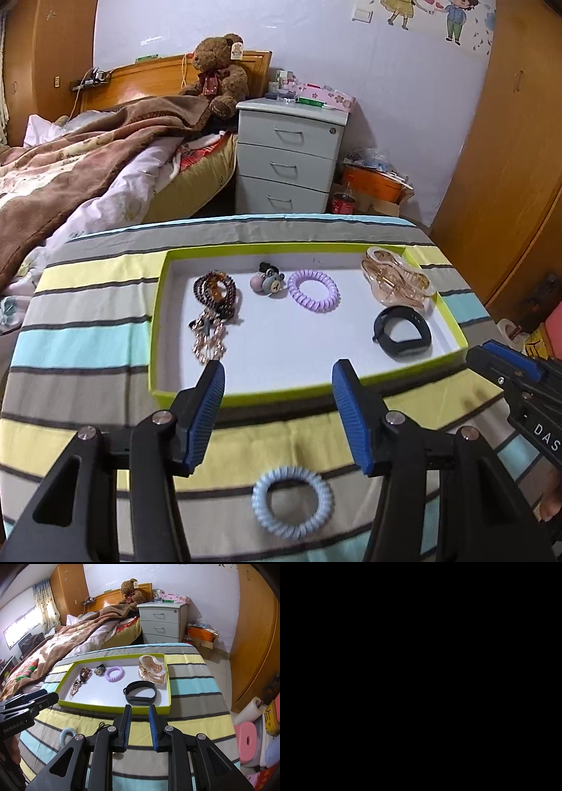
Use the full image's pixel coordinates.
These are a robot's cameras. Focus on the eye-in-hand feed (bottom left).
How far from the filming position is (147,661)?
0.819 feet

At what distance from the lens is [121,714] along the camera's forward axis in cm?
19.6

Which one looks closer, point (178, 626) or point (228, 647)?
point (178, 626)

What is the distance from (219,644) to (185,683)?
4.124 feet

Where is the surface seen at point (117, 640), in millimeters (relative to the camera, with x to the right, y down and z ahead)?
(-181, -341, 851)

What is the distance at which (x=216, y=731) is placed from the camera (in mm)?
140

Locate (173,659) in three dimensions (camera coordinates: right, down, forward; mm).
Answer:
(98, -64, 294)

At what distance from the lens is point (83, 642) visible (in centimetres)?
65.7

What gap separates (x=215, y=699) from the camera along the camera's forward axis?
7.26 inches

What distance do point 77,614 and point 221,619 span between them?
2355mm

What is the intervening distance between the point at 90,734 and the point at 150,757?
0.385 feet

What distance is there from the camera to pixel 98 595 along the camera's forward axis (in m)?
1.391

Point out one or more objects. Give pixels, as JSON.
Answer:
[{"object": "wooden wardrobe", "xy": [254, 633]}, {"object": "thin black cord", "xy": [102, 725]}, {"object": "black band", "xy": [141, 693]}]

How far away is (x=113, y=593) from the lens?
121.6cm

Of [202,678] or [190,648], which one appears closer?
[202,678]

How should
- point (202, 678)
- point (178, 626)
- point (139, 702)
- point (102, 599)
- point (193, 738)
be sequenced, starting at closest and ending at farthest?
1. point (193, 738)
2. point (139, 702)
3. point (202, 678)
4. point (178, 626)
5. point (102, 599)

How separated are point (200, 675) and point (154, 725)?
21.5cm

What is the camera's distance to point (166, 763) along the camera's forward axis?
0.410ft
